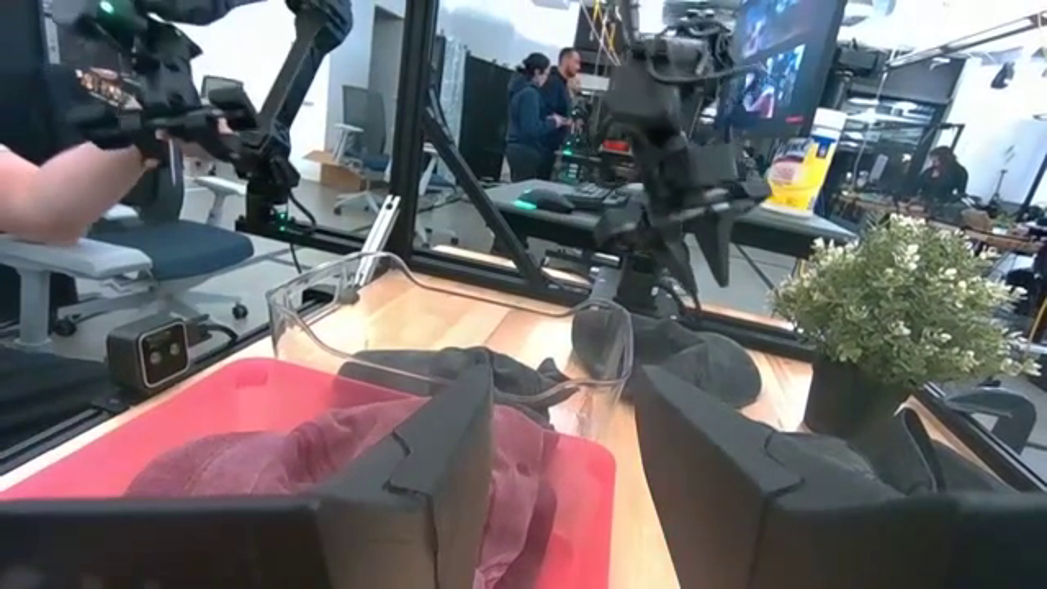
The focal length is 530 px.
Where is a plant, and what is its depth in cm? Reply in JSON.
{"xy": [892, 301], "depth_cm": 43.7}
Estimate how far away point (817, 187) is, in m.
1.085
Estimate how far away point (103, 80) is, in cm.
202.0
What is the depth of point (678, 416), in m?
0.084
